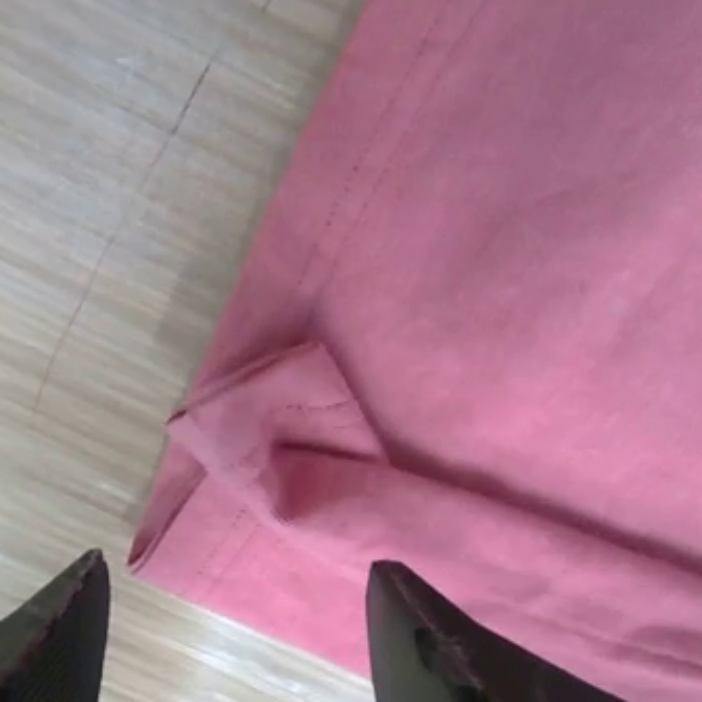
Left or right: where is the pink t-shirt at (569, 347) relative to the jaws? I'd say right.
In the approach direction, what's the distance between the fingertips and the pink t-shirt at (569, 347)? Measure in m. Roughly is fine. Close to 0.06 metres.
